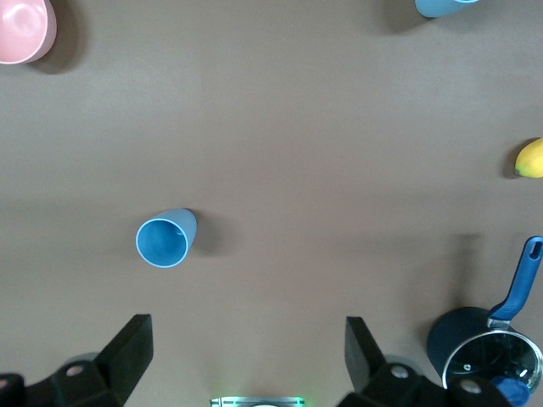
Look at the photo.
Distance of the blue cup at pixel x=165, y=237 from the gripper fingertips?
42.7 centimetres
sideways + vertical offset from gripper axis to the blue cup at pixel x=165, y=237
left: 16.9 centimetres, then down: 4.1 centimetres
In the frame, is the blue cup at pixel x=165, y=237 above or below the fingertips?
above
